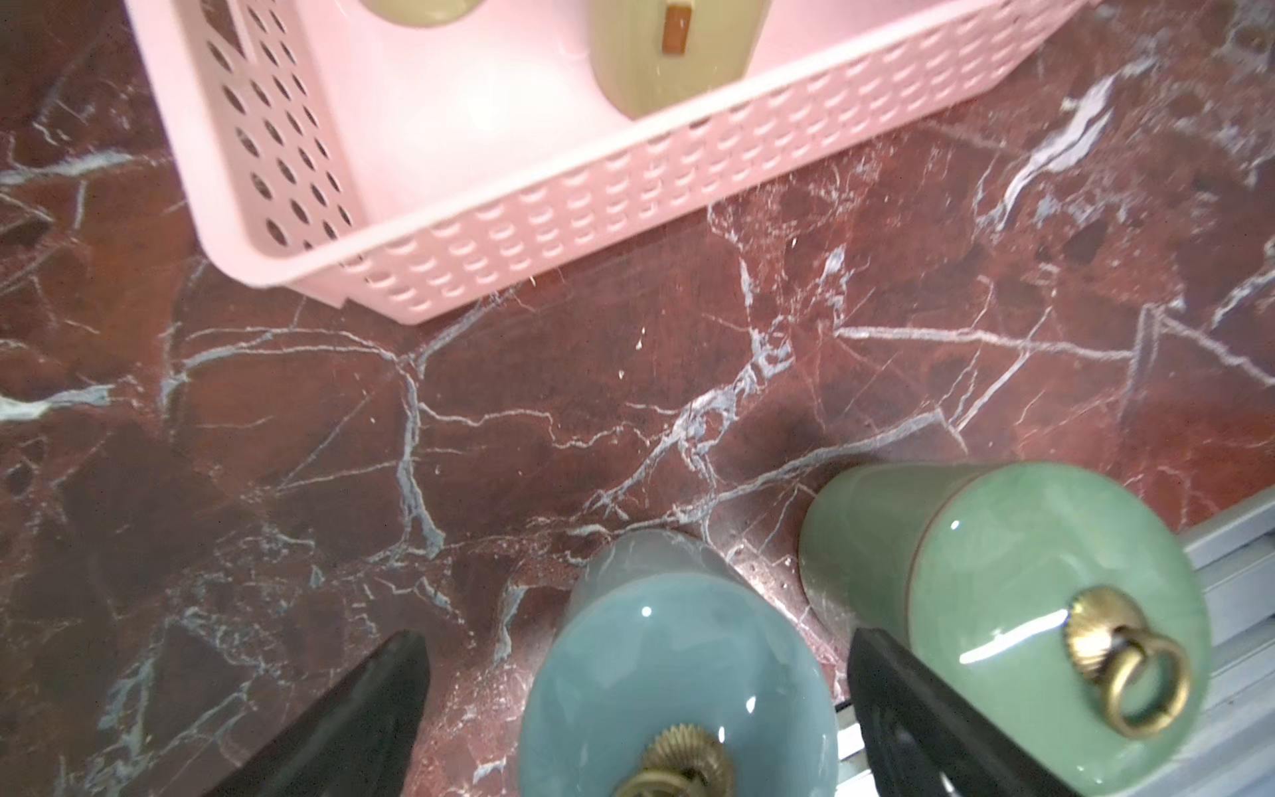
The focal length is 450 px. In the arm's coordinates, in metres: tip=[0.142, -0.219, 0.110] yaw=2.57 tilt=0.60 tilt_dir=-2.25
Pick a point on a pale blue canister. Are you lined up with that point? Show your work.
Pale blue canister: pixel (675, 661)
Where the gripper would land if lowered vertically: (633, 628)
Gap right in the picture ≈ 0.010 m
Gap up in the picture ≈ -0.007 m
Picture right, in the arm's axes = (cos(yaw), sin(yaw)) = (cos(2.57), sin(2.57)) = (-0.841, 0.541)
Picture up, in the arm's axes = (-sin(yaw), cos(yaw)) = (-0.541, -0.841)
Move = gap right × picture right + gap up × picture up = 0.010 × (-0.841, 0.541) + (-0.007) × (-0.541, -0.841) = (-0.005, 0.011) m
Target = tip + move = (0.142, -0.219) + (-0.005, 0.011) = (0.137, -0.208) m
Length of the move = √((-0.005)² + 0.011²) = 0.012 m
Lined up (within 0.02 m)? 0.012 < 0.02, so yes
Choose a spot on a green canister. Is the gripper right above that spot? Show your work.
Green canister: pixel (1001, 588)
Where the gripper would land if lowered vertically: (633, 628)
Gap right in the picture ≈ 0.093 m
Gap up in the picture ≈ 0.007 m
Picture right, in the arm's axes = (cos(yaw), sin(yaw)) = (cos(2.57), sin(2.57)) = (-0.841, 0.541)
Picture up, in the arm's axes = (-sin(yaw), cos(yaw)) = (-0.541, -0.841)
Move = gap right × picture right + gap up × picture up = 0.093 × (-0.841, 0.541) + 0.007 × (-0.541, -0.841) = (-0.082, 0.044) m
Target = tip + move = (0.142, -0.219) + (-0.082, 0.044) = (0.060, -0.175) m
Length of the move = √((-0.082)² + 0.044²) = 0.093 m
Lined up (within 0.02 m)? 0.093 ≥ 0.02, so no
